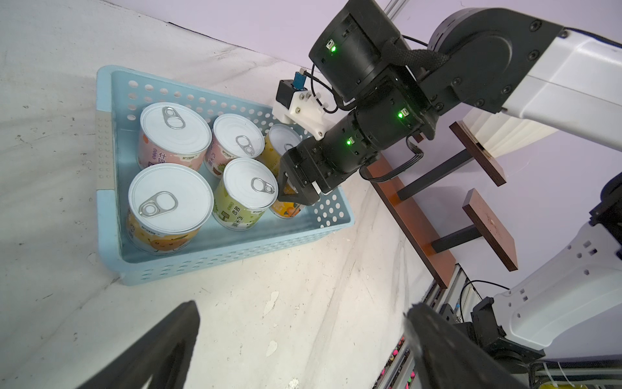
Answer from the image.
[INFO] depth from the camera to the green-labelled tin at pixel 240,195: 10.6 inches
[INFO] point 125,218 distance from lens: 9.4 inches
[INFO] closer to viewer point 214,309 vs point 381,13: point 381,13
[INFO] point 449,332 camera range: 3.0 inches
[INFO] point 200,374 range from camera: 8.5 inches
